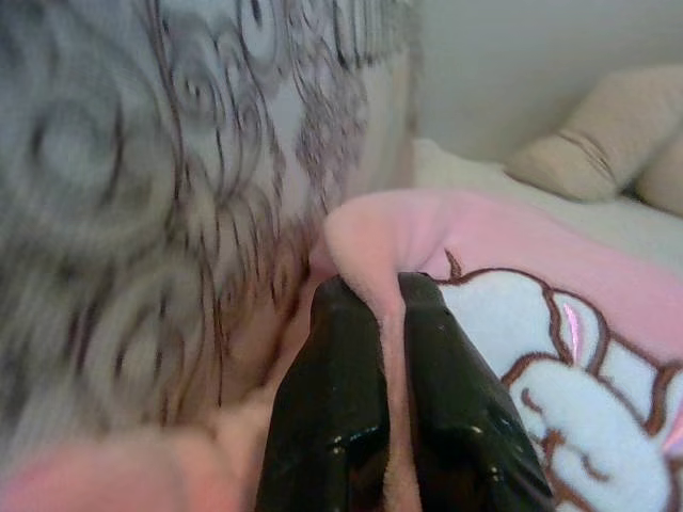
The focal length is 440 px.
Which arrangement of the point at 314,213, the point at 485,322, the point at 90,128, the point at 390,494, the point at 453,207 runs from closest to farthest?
the point at 390,494 < the point at 90,128 < the point at 485,322 < the point at 453,207 < the point at 314,213

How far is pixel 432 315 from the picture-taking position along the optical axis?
75 millimetres

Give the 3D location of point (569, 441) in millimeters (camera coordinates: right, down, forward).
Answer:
(49, 41, 96)

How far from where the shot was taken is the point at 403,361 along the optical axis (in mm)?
69

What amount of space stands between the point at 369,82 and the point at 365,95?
0.080 ft

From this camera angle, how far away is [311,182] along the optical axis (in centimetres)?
20.5

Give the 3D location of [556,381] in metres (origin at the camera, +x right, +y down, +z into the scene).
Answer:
(0.050, 0.030, 0.103)

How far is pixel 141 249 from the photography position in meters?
0.099

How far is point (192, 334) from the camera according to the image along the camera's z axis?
0.382ft

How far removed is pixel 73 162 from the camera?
8.0 cm

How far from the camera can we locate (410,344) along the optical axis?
70 mm

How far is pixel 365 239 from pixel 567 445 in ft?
0.212

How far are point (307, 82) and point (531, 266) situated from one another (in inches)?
5.27

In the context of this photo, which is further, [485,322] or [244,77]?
[244,77]

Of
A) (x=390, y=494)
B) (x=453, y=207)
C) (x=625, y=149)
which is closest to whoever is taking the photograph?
(x=390, y=494)

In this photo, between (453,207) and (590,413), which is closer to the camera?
(590,413)

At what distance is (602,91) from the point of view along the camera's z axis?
103.9 centimetres

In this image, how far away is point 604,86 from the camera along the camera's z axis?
1039mm

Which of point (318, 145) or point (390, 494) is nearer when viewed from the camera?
point (390, 494)

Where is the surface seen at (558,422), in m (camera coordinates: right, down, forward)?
(0.048, 0.038, 0.098)

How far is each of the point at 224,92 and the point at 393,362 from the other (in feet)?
0.312

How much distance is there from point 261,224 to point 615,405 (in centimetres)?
11.6

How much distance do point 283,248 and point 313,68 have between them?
0.307ft
